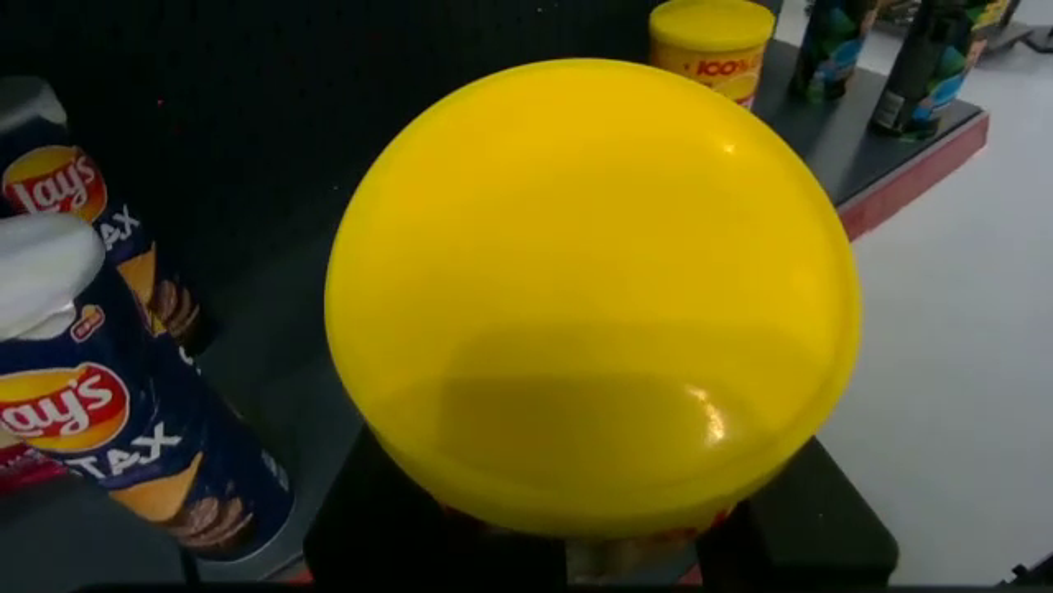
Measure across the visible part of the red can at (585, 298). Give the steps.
Real size ≈ 6.6 cm
Edge pixels: (411, 124), (767, 480)
Apparent size = √((767 - 411)² + (480 - 124)²) = 503 px
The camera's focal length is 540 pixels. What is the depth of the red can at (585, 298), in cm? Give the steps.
Depth = focal length · real size / apparent size = 540 · 6.6 / 503 = 7.1 cm
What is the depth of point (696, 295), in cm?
6.6
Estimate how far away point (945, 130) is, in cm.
59.0
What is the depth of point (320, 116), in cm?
47.4
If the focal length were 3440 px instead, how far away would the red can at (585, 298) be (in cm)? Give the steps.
Depth = focal length · real size / apparent size = 3440 · 6.6 / 503 = 45.1 cm
